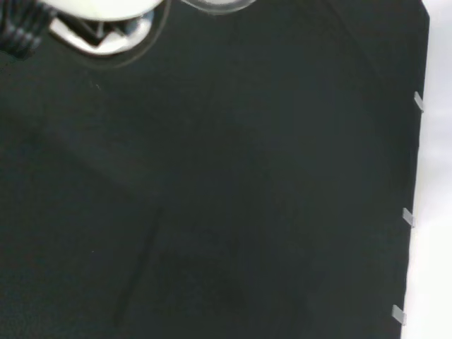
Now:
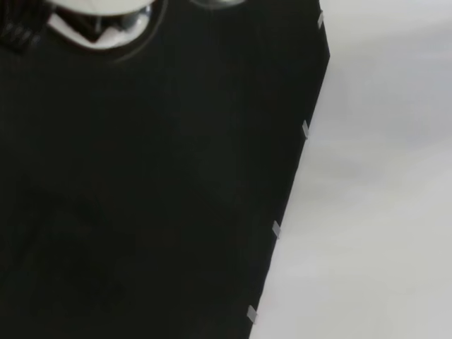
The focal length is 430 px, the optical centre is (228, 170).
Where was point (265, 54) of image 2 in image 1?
[352, 30]
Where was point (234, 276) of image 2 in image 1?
[369, 275]
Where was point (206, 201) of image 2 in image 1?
[318, 197]
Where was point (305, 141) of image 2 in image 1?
[421, 115]
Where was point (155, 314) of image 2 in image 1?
[286, 323]
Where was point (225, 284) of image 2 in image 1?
[360, 284]
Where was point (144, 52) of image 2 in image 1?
[220, 55]
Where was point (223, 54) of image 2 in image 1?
[305, 40]
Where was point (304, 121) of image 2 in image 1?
[416, 93]
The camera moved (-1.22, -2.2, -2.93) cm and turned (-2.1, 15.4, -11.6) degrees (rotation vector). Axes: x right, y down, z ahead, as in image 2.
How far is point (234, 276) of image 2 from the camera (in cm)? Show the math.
Same point in image 1: (369, 275)
Lens distortion: small
Without the rotation = (369, 275) rotated by (2.1, -15.4, 11.6) degrees = (228, 268)
Parallax in y = 268 - 276 = -8 px, too small to triangulate
Depth ~ 69.8 cm
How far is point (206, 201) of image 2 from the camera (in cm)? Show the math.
Same point in image 1: (318, 197)
Lens distortion: small
Without the rotation = (318, 197) rotated by (2.1, -15.4, 11.6) degrees = (196, 186)
Parallax in y = 186 - 201 = -15 px
Pixels from centre = 186 - 170 = 16 px
Depth = (focal length * move down - pixels from centre * move ahead) / parallax = (430 * (-2.2) - 16 * (-2.93)) / (-15) = (-946 - (-46.88)) / (-15) = -899.12 / (-15) = 59.9 cm
